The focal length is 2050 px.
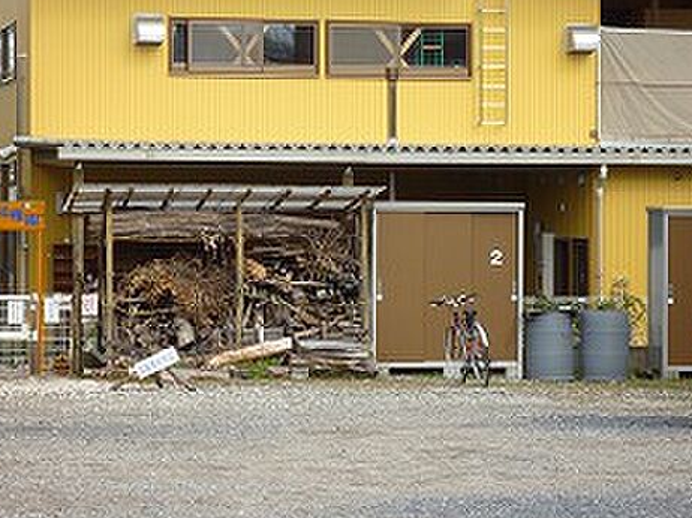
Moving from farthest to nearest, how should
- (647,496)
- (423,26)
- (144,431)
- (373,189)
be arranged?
(423,26) → (373,189) → (144,431) → (647,496)

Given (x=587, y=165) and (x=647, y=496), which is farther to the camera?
(x=587, y=165)

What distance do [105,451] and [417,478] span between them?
10.7 ft

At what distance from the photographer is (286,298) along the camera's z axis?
1130 inches

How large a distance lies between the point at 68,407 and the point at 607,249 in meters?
11.3

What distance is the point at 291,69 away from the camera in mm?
32651

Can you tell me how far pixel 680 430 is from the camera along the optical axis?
20514 millimetres

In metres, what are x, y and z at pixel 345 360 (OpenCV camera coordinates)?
(-0.01, 1.38, 28.03)

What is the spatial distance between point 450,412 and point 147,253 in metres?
7.68

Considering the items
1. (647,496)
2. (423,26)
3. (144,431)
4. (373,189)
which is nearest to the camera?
(647,496)

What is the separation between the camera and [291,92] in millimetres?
32655

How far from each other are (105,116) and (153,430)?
12.7 metres

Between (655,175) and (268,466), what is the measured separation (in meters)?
16.0

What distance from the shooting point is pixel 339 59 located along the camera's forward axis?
32904 millimetres

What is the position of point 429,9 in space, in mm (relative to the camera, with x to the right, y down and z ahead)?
(1344, -4031, 33094)

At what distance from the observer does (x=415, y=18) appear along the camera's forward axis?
3306 centimetres

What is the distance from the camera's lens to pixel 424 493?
1514 cm

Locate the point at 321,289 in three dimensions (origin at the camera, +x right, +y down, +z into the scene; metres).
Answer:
(-0.35, 0.43, 28.75)

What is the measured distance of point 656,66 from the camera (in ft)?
109

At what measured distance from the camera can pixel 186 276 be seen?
28348mm

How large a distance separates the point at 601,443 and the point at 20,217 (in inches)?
476

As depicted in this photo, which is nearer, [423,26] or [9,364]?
[9,364]
